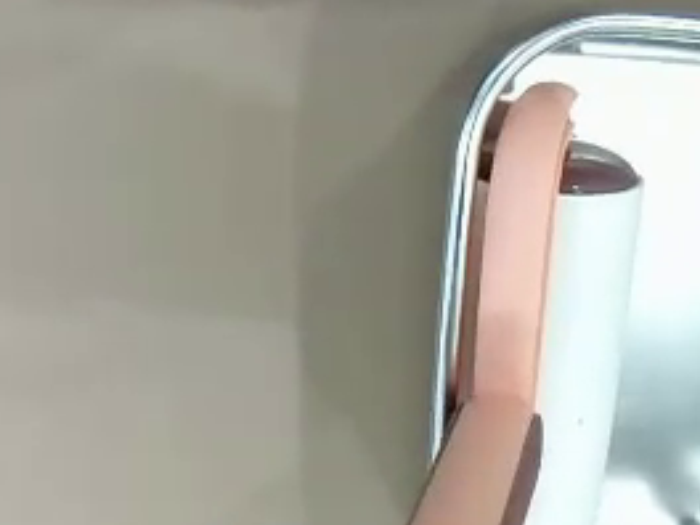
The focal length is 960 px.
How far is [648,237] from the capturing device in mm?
251

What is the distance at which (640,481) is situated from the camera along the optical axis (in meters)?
0.279

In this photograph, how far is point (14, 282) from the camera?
0.243 metres

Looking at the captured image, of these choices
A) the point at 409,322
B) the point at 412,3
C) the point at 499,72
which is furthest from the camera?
the point at 409,322

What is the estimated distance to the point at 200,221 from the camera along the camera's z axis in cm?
24.1

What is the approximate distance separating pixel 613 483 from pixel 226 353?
0.404ft

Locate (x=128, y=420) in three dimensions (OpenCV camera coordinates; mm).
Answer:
(-62, 42, 259)

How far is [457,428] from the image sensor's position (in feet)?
0.603

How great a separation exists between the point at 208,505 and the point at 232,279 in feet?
0.229

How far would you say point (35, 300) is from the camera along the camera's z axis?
245mm

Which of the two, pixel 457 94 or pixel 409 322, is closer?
pixel 457 94

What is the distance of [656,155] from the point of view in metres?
0.243

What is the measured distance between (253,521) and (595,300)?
12.6 cm

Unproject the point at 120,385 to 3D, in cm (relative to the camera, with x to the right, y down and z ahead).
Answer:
(-6.3, 3.2, 25.5)

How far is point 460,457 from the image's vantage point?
0.174 metres

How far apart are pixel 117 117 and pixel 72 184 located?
0.020m

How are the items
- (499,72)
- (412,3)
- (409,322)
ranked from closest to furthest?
(499,72) < (412,3) < (409,322)

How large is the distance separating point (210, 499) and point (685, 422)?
0.143m

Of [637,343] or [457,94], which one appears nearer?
[457,94]

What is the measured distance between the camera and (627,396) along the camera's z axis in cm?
26.8

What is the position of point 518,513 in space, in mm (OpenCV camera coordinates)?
(30, 46, 170)

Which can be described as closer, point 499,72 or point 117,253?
point 499,72

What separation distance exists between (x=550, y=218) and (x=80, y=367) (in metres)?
0.135
